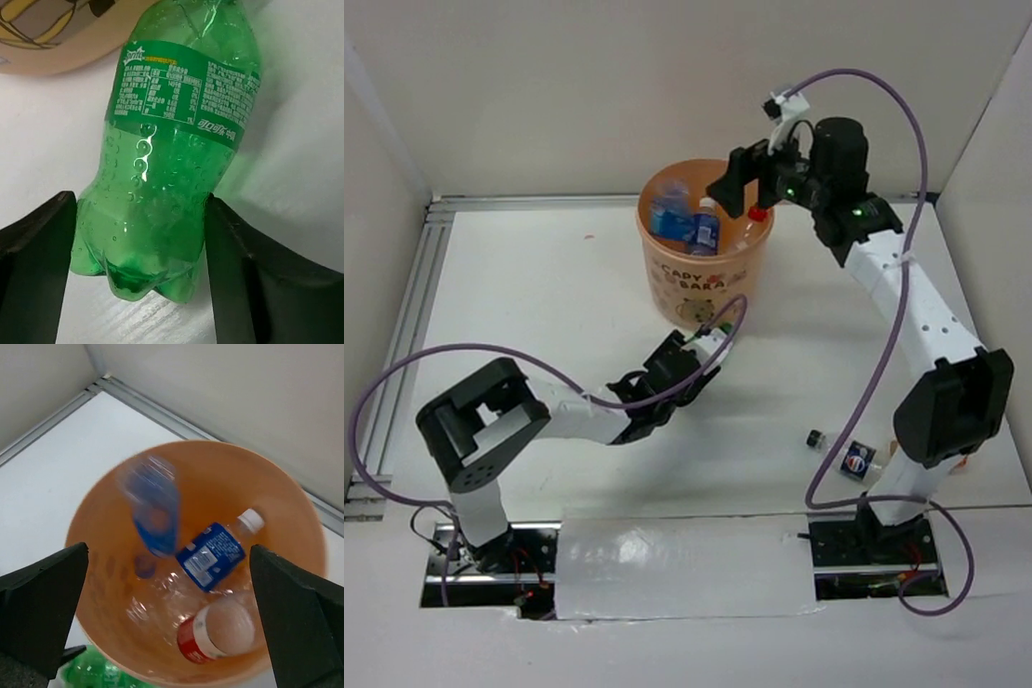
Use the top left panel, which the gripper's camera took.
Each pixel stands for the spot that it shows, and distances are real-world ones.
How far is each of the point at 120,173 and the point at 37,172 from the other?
0.10 meters

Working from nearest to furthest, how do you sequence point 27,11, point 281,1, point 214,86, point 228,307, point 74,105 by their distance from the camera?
point 228,307
point 214,86
point 27,11
point 281,1
point 74,105

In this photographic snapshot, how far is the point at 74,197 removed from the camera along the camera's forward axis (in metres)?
0.15

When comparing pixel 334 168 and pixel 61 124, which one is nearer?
pixel 334 168

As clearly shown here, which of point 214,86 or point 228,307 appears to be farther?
point 214,86

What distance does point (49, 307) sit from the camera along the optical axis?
0.371 ft

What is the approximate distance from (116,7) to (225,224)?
0.13m

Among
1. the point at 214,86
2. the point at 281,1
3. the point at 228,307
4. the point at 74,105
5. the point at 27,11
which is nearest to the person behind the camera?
the point at 228,307

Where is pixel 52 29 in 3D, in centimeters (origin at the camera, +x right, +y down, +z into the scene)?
(-5.8, -6.9, 17.3)

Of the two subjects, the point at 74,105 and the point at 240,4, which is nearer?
the point at 240,4

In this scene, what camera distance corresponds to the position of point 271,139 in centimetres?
17.4

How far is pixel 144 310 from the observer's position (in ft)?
0.60

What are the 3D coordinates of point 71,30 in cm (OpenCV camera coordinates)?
(-5.1, -7.1, 17.9)

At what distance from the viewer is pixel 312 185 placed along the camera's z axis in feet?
0.54

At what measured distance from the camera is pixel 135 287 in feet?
0.43

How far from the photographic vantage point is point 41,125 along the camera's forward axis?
222mm

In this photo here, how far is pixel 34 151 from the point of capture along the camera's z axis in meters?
0.22

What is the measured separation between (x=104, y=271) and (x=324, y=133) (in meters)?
0.11

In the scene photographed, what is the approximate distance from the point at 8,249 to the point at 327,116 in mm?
143

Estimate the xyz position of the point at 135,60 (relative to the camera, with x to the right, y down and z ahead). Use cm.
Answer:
(-1.4, -4.1, 13.4)

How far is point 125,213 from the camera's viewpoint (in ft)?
0.43

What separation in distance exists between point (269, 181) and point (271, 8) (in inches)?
3.43

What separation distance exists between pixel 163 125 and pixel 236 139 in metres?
0.03
